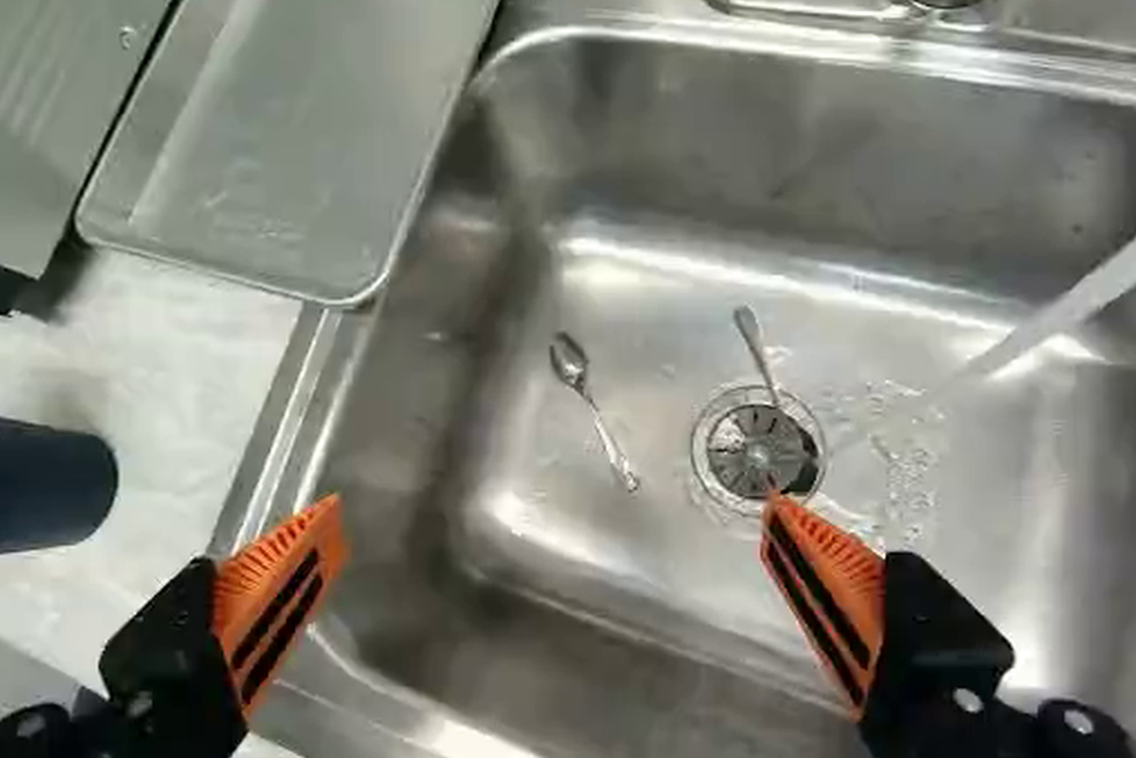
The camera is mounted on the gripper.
Need the farther of the shallow metal tray and the round drain from the camera.
round drain
How much is the width of the round drain? Report lengths in centimeters. Digits only.
11.2
How far is the round drain at x=754, y=448 from the spoon at x=569, y=358? Report lengths in centimeters. Digits only.
18.9
